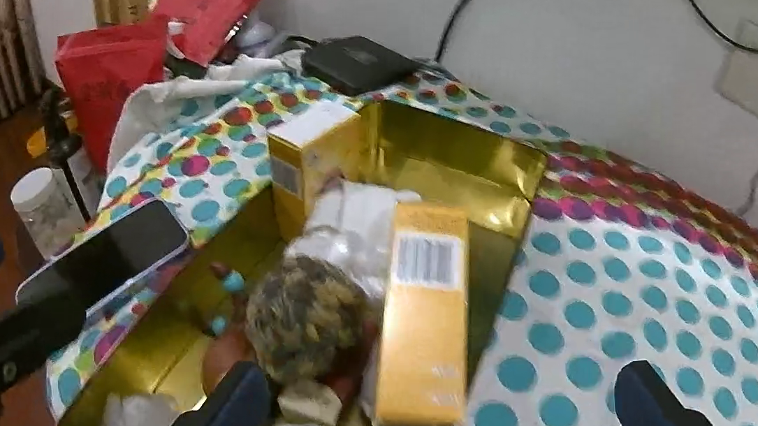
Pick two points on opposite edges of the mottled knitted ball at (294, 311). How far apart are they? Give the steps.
Real span ≈ 4.4 cm
Edges: (261, 279), (337, 354)
Apparent span = √((337 - 261)² + (354 - 279)²) = 107 px
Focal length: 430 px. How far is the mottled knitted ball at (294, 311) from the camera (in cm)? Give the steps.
Distance from the camera = focal length × real span / apparent span = 430 × 4.4 / 107 = 17.7 cm
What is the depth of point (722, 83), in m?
0.346
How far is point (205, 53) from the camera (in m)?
0.468
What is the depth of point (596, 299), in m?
0.297
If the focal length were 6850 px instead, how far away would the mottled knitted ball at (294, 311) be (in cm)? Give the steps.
Distance from the camera = focal length × real span / apparent span = 6850 × 4.4 / 107 = 281.7 cm
